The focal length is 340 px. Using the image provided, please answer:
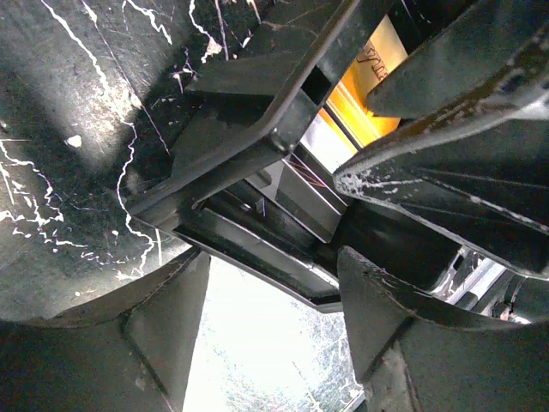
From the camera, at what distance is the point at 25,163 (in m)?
0.12

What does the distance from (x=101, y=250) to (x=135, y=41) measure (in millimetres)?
84

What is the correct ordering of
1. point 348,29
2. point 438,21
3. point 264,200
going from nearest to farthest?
point 348,29 → point 264,200 → point 438,21

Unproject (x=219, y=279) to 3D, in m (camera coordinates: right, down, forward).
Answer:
(-0.030, 0.037, 0.177)

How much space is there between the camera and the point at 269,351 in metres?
0.22

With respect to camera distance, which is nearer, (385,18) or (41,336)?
(41,336)

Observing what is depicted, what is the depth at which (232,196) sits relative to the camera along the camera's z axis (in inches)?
5.74

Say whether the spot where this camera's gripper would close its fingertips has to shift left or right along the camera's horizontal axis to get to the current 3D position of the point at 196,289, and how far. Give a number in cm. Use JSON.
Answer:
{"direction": "left", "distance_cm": 2.7}

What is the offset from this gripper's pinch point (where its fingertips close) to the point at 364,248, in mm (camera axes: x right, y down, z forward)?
(48, 1, 23)

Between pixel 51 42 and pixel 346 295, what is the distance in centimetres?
13.6

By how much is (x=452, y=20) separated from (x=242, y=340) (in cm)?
18.8

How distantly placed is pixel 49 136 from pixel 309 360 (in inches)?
8.29

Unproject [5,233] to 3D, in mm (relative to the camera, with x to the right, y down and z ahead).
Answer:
(-98, 9, 120)

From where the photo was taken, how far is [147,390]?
79mm

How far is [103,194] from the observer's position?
0.13 meters

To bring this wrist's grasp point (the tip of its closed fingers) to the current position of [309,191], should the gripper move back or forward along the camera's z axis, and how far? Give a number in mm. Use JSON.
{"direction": "forward", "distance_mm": 22}

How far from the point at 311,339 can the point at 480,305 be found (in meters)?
0.25

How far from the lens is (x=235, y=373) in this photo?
8.06 inches

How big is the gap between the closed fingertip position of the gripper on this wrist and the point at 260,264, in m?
0.008

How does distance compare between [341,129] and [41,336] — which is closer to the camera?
[41,336]

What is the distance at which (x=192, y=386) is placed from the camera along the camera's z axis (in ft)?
0.62

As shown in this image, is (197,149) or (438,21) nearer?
(197,149)

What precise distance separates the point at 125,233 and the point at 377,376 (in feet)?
0.37

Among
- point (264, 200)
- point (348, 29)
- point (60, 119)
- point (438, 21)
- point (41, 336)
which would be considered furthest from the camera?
point (438, 21)

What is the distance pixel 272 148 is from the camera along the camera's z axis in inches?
3.52

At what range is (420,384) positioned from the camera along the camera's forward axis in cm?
6.3

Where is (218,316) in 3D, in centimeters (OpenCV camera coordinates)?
(-3.2, 5.9, 18.4)
